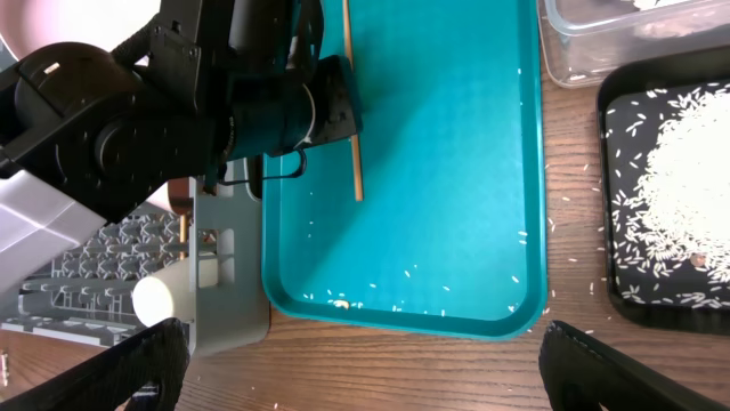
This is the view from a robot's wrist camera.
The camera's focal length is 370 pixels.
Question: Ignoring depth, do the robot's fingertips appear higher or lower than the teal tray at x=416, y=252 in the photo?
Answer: lower

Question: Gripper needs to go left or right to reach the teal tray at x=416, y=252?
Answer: right

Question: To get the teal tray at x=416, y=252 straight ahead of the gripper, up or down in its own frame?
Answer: down

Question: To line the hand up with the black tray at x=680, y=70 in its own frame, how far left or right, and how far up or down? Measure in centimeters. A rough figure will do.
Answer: 23 centimeters right and 5 centimeters up

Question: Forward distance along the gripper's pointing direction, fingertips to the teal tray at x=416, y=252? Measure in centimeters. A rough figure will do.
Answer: 24 centimeters

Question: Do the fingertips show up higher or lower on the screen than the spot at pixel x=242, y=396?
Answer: higher

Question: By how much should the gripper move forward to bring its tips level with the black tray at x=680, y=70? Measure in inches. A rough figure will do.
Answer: 8 inches

